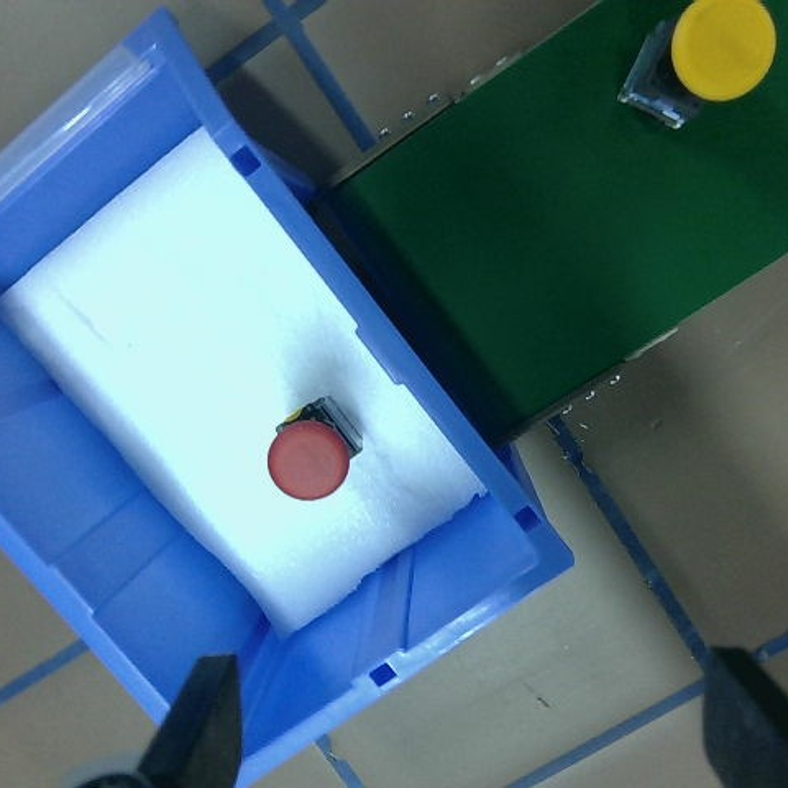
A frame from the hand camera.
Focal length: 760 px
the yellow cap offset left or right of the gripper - 11 centimeters to the right
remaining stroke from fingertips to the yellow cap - 15 centimeters
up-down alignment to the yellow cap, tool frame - 18 centimeters up
